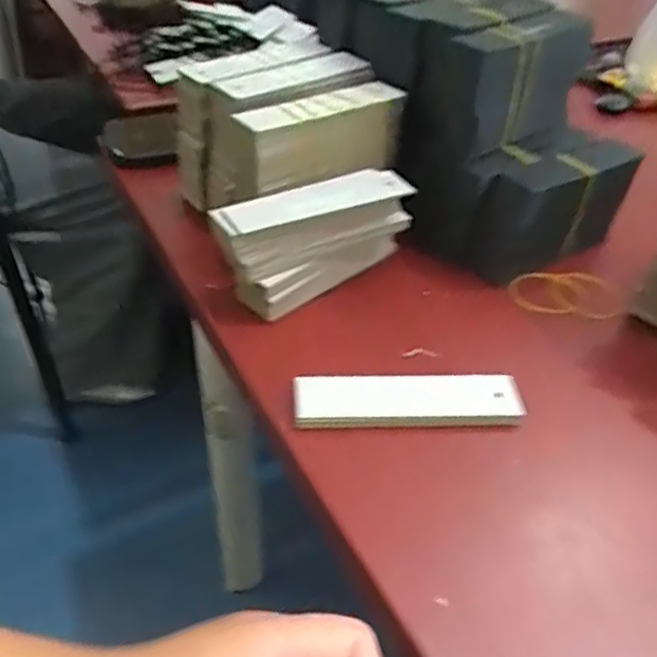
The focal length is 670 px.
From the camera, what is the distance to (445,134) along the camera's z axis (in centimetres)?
48.0

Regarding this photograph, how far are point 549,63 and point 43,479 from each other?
51.92 inches

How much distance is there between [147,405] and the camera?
1.46 metres

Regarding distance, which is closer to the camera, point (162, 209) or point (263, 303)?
point (263, 303)

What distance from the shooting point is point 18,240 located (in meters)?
1.10

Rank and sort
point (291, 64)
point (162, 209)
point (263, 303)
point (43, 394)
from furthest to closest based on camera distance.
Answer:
point (43, 394) > point (162, 209) > point (291, 64) > point (263, 303)

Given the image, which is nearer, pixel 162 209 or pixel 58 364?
pixel 162 209

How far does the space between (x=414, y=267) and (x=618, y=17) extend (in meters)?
1.30

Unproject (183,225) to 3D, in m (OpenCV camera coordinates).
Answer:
(-0.142, -0.100, 0.650)

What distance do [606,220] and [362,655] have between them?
401mm

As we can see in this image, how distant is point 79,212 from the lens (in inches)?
42.59

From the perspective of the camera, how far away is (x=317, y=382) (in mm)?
384

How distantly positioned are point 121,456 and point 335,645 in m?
1.29

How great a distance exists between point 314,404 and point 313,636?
14.0cm

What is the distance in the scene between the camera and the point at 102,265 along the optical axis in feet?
3.85

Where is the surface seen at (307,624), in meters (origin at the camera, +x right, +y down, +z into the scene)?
(-0.008, 0.114, 0.256)

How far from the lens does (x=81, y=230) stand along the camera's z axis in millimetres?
1086

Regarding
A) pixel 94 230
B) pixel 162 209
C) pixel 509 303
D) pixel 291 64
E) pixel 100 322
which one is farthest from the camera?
pixel 100 322

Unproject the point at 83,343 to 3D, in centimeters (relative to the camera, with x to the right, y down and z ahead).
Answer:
(-49.5, 3.1, 135.2)

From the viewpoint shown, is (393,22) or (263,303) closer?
(263,303)

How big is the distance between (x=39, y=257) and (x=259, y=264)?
0.87 metres

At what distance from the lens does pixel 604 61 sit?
88.1 centimetres

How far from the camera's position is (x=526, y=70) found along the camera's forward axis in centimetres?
46.8
